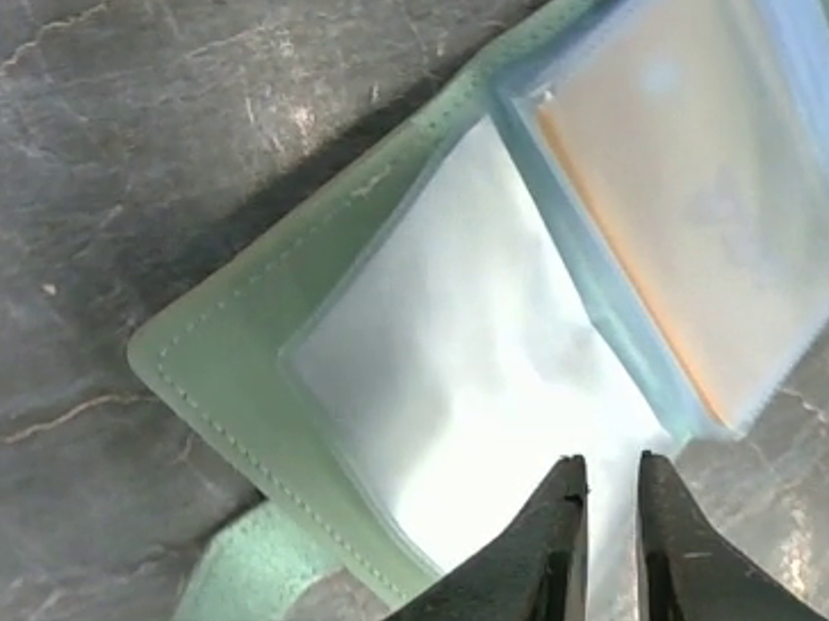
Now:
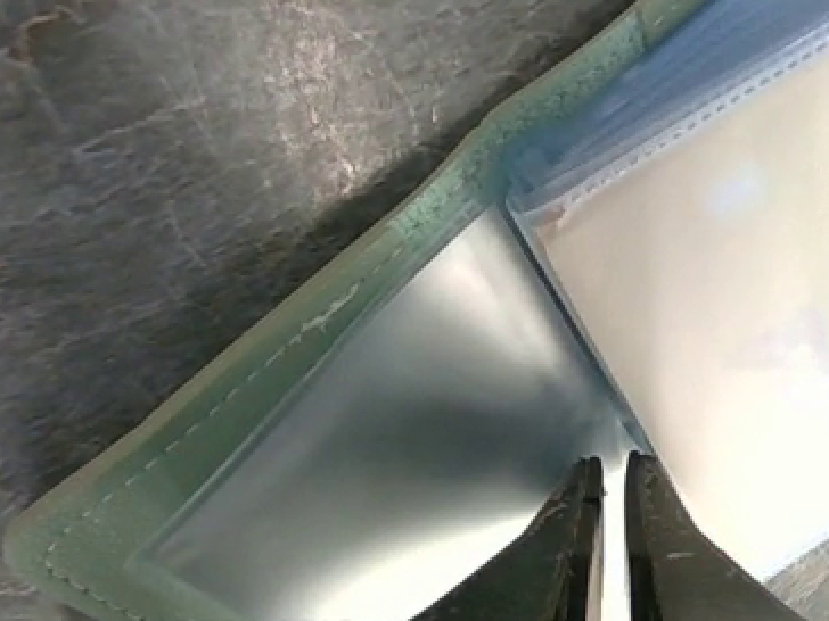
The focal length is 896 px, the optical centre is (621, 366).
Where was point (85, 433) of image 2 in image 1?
[179, 273]
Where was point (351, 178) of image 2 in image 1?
[379, 93]
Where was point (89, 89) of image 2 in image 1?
[199, 11]
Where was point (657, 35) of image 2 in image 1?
out of view
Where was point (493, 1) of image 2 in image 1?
out of view
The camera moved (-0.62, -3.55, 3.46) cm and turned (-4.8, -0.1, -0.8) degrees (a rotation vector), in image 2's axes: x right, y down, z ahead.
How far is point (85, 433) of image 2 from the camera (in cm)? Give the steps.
Same point in image 1: (179, 273)
Lens distortion: small
With the camera's turn undone = (179, 273) rotated by (4.8, 0.1, 0.8) degrees = (177, 190)
Shift in y = 190 - 433 = -243 px
Pixels from centre = 190 - 366 = -176 px
Depth = (focal length * move down - pixels from centre * move ahead) / shift = (896 * (-3.55) - (-176) * 3.46) / (-243) = (-3180.8 - (-608.96)) / (-243) = -2571.84 / (-243) = 10.6 cm
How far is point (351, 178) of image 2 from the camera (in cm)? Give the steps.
Same point in image 1: (379, 93)
Lens distortion: small
With the camera's turn undone = (379, 93) rotated by (4.8, 0.1, 0.8) degrees = (378, 5)
Shift in y = 5 - 178 = -173 px
Pixels from centre = 5 - 366 = -361 px
Depth = (focal length * move down - pixels from centre * move ahead) / shift = (896 * (-3.55) - (-361) * 3.46) / (-173) = (-3180.8 - (-1249.06)) / (-173) = -1931.74 / (-173) = 11.2 cm
